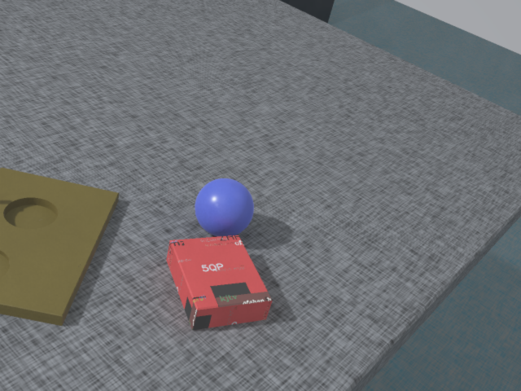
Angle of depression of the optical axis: 34 deg
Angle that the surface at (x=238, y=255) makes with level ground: 0 deg
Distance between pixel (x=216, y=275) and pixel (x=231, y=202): 6 centimetres
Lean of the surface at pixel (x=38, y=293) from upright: 90 deg
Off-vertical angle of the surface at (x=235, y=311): 0 deg
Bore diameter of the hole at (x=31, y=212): 3 centimetres
